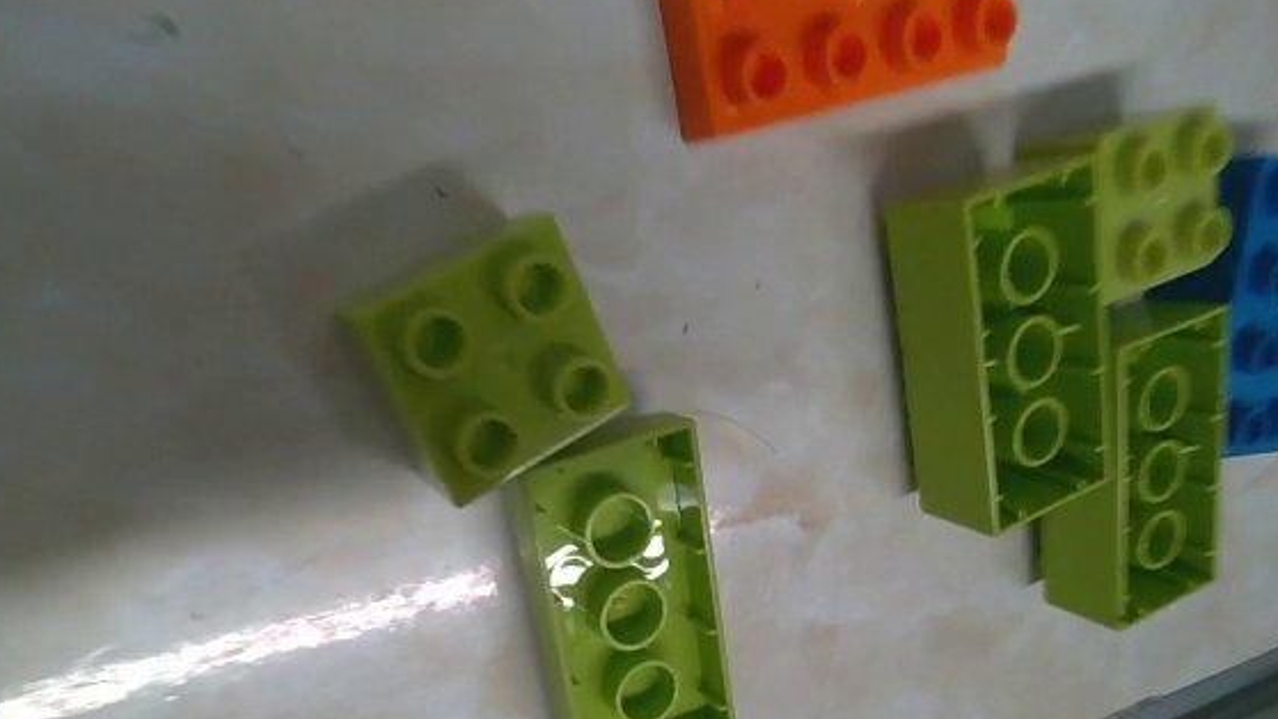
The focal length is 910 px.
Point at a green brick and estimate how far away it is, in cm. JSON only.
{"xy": [1127, 550], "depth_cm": 19.2}
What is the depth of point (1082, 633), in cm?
22.4
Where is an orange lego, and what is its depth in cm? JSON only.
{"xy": [786, 24], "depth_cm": 14.3}
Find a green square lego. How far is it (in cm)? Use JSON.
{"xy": [1141, 175], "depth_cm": 16.2}
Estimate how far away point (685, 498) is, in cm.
15.6
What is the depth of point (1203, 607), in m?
0.24
